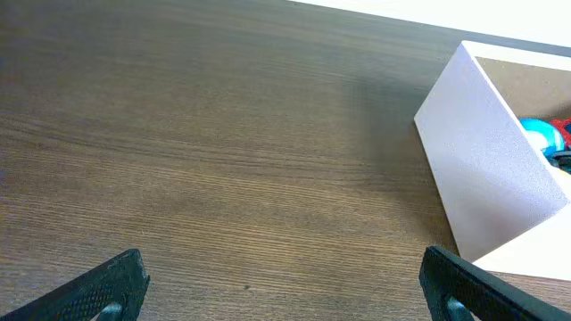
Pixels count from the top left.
(1) How much distance separates the camera from the container near x=482, y=179 in cm? A rough figure will do.
Solution: about 23 centimetres
(2) If the gripper were to line up with the container near x=482, y=179, would it shift left or right?
Solution: right
